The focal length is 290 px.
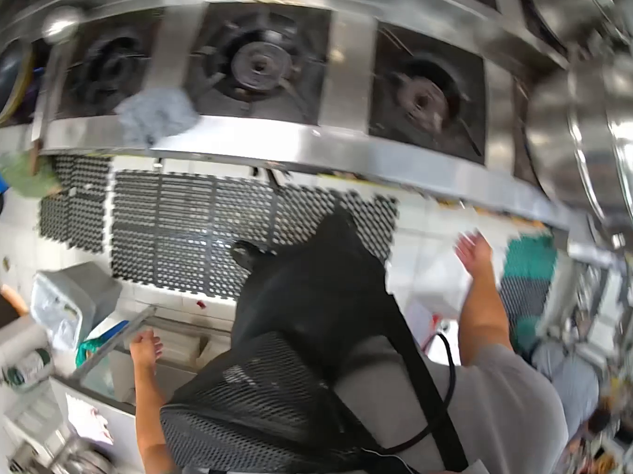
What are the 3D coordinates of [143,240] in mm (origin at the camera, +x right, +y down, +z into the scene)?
(-856, 15, 1247)

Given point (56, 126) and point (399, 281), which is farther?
point (399, 281)

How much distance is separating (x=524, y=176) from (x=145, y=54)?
95.2 cm

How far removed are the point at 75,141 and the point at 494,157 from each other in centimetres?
103.8

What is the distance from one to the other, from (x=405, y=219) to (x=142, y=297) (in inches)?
56.01

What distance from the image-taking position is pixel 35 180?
3.262 feet

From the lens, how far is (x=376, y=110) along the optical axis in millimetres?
529

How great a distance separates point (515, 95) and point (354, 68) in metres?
0.434

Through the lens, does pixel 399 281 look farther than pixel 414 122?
Yes

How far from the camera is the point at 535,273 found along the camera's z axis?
1.548m

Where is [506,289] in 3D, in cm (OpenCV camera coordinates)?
(122.7, 32.9, 153.3)

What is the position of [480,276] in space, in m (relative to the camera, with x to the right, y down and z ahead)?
(0.353, 0.083, 0.541)

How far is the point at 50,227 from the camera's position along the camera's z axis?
1113 mm

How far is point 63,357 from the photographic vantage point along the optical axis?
1.203 m

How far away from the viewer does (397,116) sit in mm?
531

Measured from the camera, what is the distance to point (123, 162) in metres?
1.149

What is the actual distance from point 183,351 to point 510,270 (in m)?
1.883

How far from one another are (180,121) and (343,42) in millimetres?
371

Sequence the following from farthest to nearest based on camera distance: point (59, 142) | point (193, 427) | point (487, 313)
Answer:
point (59, 142) > point (487, 313) > point (193, 427)

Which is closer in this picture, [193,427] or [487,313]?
[193,427]

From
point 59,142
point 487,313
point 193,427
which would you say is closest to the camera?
point 193,427

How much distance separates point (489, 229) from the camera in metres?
1.364

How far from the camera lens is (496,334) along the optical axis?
1.272ft
